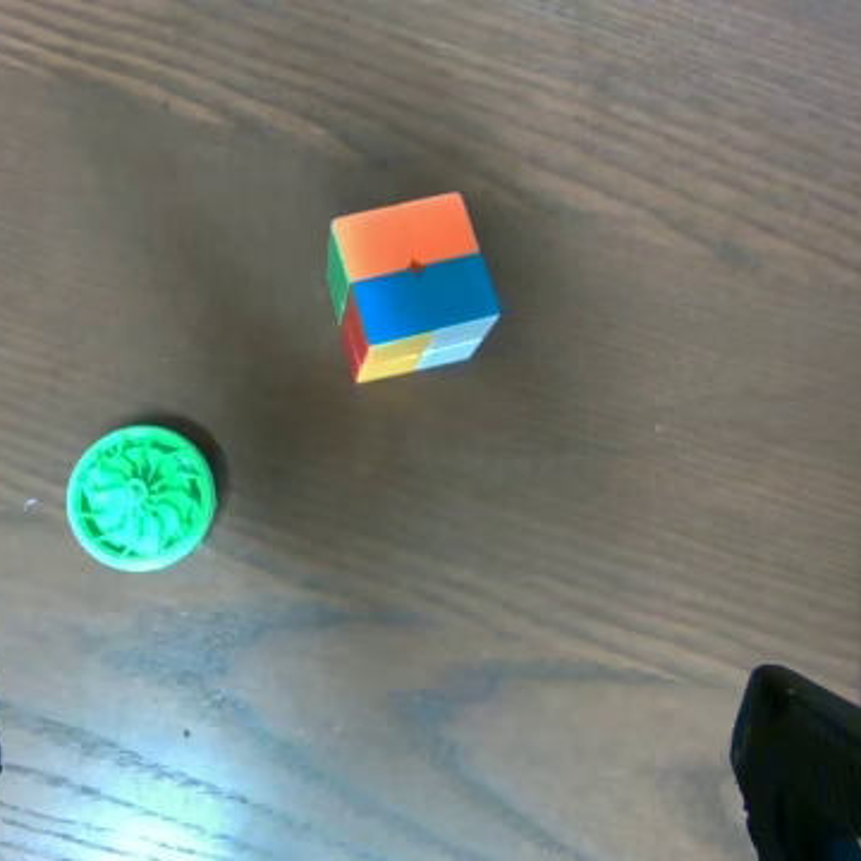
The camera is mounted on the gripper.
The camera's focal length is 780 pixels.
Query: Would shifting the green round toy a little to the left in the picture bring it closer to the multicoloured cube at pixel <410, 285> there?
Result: No.
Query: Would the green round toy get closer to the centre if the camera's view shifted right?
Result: No.
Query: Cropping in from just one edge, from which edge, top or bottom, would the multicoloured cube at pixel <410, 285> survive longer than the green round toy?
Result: Bottom.
